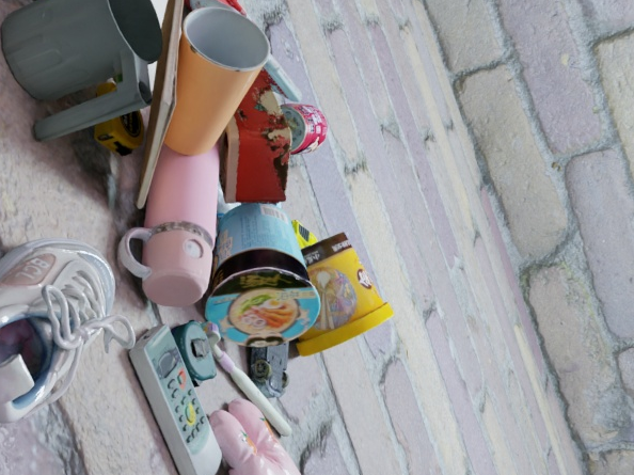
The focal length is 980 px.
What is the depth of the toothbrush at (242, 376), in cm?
97.4
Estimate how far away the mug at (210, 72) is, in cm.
87.1
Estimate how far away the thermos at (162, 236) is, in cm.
89.9
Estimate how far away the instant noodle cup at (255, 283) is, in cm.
98.8
